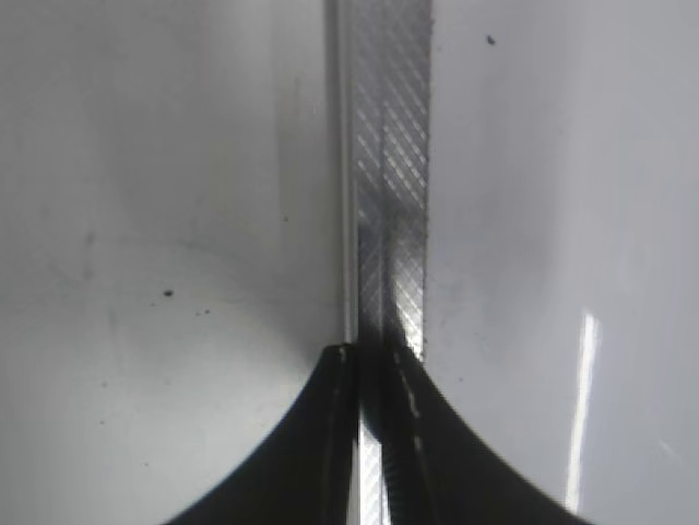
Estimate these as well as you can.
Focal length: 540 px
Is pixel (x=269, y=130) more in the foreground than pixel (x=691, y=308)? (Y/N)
Y

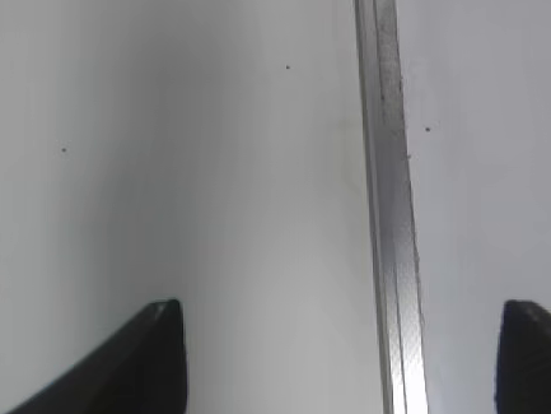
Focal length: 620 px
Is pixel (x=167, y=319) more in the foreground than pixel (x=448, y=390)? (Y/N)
Y

